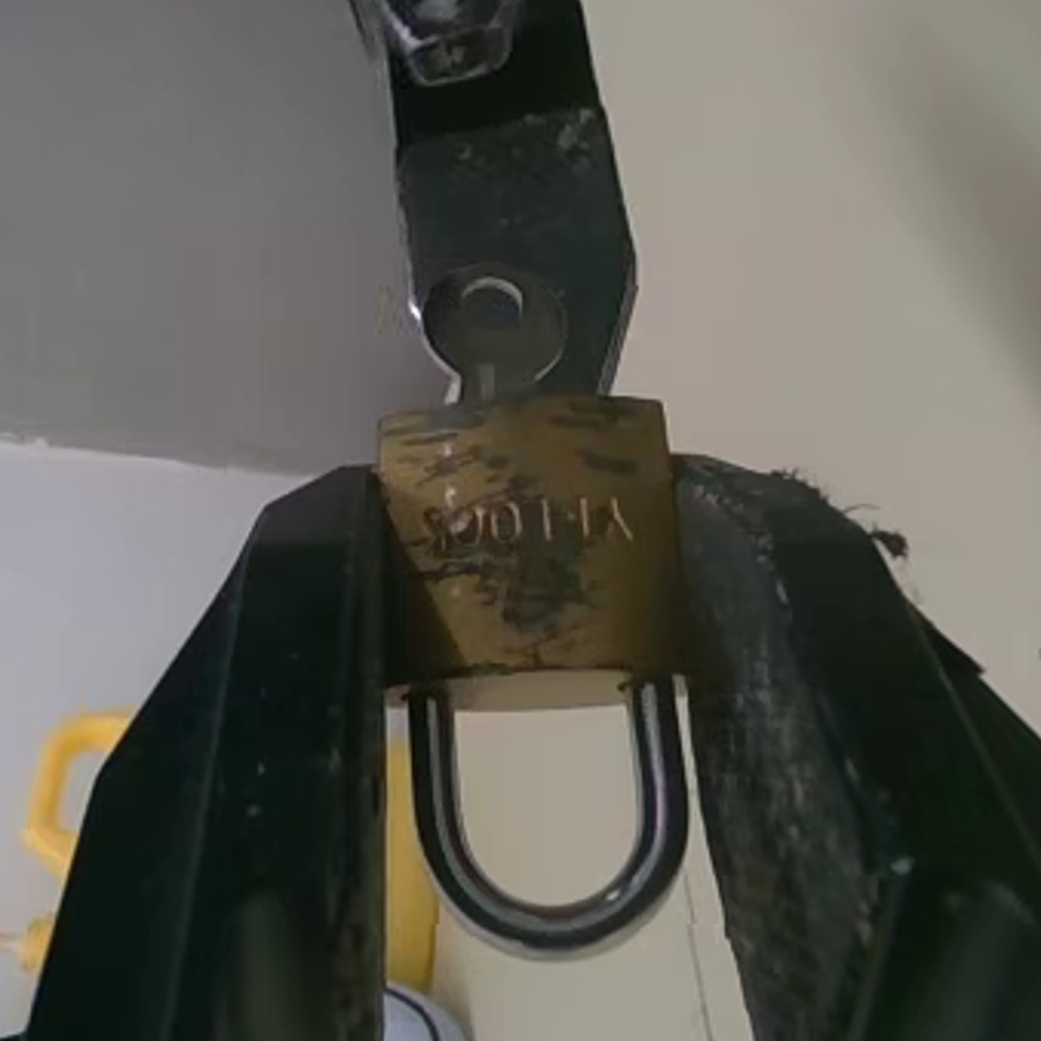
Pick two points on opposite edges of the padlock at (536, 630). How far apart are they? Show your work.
Real size ≈ 4.4 cm
Endpoints: (525, 394), (551, 952)
Size in pixels = sqrt((551 - 525)^2 + (952 - 394)^2) = 559 px
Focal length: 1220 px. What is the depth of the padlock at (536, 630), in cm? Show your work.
Distance from the camera = focal length * real size / size in pixels = 1220 * 4.4 / 559 = 9.6 cm
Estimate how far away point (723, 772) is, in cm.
8.4
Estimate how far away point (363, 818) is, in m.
0.064
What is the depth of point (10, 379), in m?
0.824
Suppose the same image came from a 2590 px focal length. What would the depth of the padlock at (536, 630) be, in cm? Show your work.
Distance from the camera = focal length * real size / size in pixels = 2590 * 4.4 / 559 = 20.4 cm
